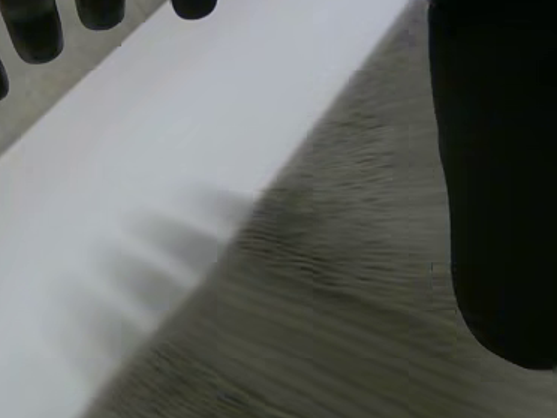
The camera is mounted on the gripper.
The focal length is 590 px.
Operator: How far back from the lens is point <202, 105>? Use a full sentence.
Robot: Point <202, 105> is at a depth of 39.6 cm.
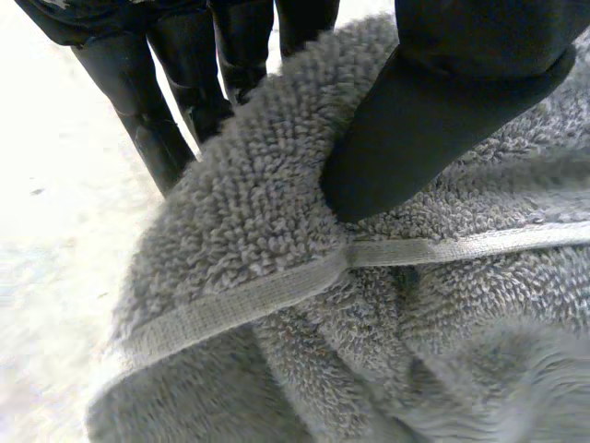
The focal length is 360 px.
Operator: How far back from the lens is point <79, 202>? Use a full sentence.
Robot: Point <79, 202> is at a depth of 51.9 cm.
